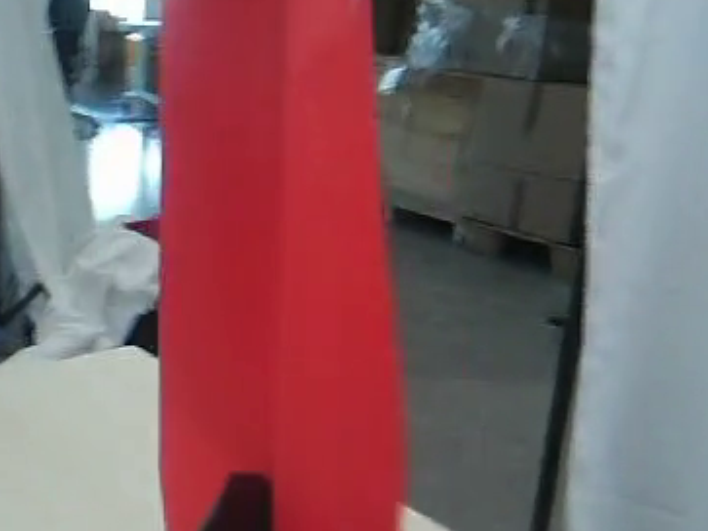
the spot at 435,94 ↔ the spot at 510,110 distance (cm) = 46.4
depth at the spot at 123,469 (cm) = 67.5
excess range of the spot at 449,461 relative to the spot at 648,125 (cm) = 132.4
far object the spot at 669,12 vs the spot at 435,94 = spot at 435,94
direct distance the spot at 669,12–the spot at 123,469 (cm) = 82.2
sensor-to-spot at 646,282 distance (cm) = 118.4
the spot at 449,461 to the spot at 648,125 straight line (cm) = 148.7
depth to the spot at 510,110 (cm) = 447.6
